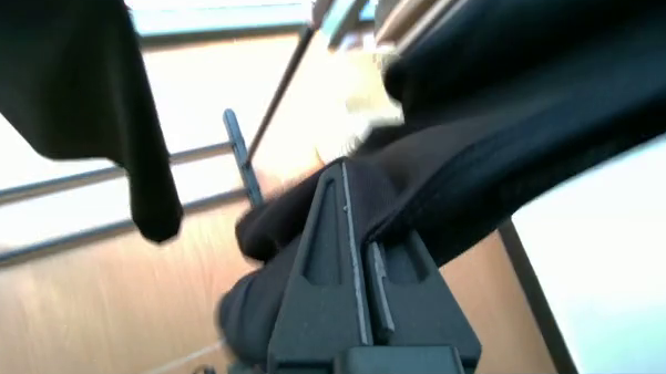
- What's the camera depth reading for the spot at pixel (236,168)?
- 115.9 centimetres
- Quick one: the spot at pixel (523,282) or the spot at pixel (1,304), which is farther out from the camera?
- The spot at pixel (523,282)
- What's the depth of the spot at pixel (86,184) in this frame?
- 98.3 centimetres
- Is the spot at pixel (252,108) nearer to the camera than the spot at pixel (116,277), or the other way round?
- The spot at pixel (116,277)
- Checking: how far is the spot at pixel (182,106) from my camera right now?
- 115.9 centimetres
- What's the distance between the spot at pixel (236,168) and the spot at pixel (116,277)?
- 45.8 centimetres
